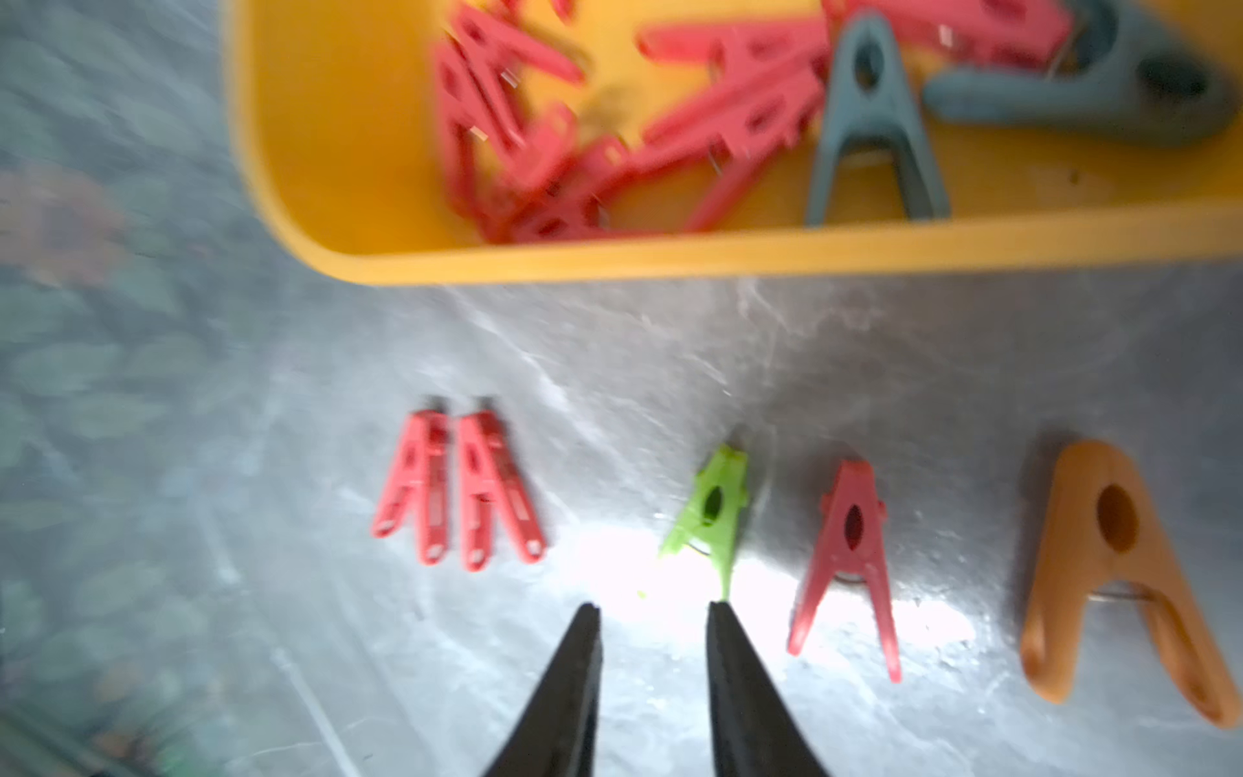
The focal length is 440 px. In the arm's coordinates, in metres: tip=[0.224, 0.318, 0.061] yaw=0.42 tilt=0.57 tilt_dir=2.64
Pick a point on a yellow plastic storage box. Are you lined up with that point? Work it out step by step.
Yellow plastic storage box: pixel (1059, 201)
Spot straight below the gripper: (639, 627)
Error right in the image ≈ 0.091 m
Error up in the image ≈ 0.092 m
Image right, in the arm's axes = (cos(yaw), sin(yaw)) = (cos(0.42), sin(0.42)) = (0.913, 0.408)
Image up, in the arm's axes = (-sin(yaw), cos(yaw)) = (-0.408, 0.913)
Move = error right * image right + error up * image up = 0.091 * (0.913, 0.408) + 0.092 * (-0.408, 0.913) = (0.046, 0.121) m
Goal = tip + move = (0.224, 0.318) + (0.046, 0.121) = (0.270, 0.439) m
Length of the move = sqrt(0.046^2 + 0.121^2) = 0.129 m
Lined up (within 0.02 m)? 0.129 >= 0.02, so no
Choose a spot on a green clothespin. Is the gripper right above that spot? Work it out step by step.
Green clothespin: pixel (705, 527)
Spot straight below the gripper: (639, 627)
Error right in the image ≈ 0.005 m
Error up in the image ≈ 0.009 m
Image right, in the arm's axes = (cos(yaw), sin(yaw)) = (cos(0.42), sin(0.42)) = (0.913, 0.408)
Image up, in the arm's axes = (-sin(yaw), cos(yaw)) = (-0.408, 0.913)
Move = error right * image right + error up * image up = 0.005 * (0.913, 0.408) + 0.009 * (-0.408, 0.913) = (0.001, 0.010) m
Goal = tip + move = (0.224, 0.318) + (0.001, 0.010) = (0.225, 0.328) m
Length of the move = sqrt(0.001^2 + 0.010^2) = 0.010 m
Lined up (within 0.02 m)? 0.010 < 0.02, so yes
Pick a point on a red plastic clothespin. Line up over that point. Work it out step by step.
Red plastic clothespin: pixel (494, 492)
Spot straight below the gripper: (639, 627)
Error right in the image ≈ -0.071 m
Error up in the image ≈ 0.011 m
Image right, in the arm's axes = (cos(yaw), sin(yaw)) = (cos(0.42), sin(0.42)) = (0.913, 0.408)
Image up, in the arm's axes = (-sin(yaw), cos(yaw)) = (-0.408, 0.913)
Move = error right * image right + error up * image up = -0.071 * (0.913, 0.408) + 0.011 * (-0.408, 0.913) = (-0.069, -0.019) m
Goal = tip + move = (0.224, 0.318) + (-0.069, -0.019) = (0.155, 0.299) m
Length of the move = sqrt((-0.069)^2 + (-0.019)^2) = 0.072 m
Lined up already (within 0.02 m)? 0.072 >= 0.02, so no
